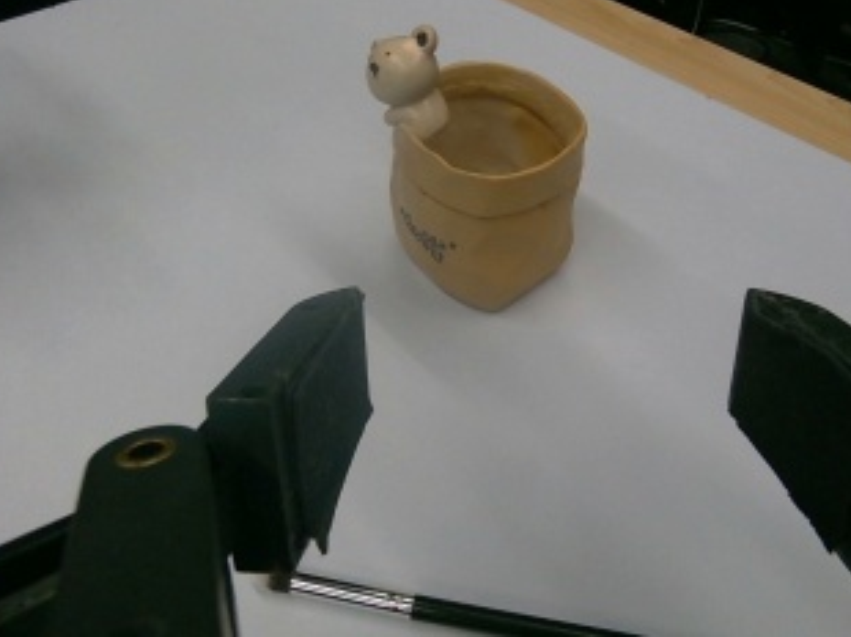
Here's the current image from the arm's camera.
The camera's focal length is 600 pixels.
Question: narrower than 4.1 cm, the small tan pouch-like cup?
Answer: No

Question: What size is the small tan pouch-like cup along its longest edge in cm? Reply in plain English.
Answer: Estimated 10.2 cm.

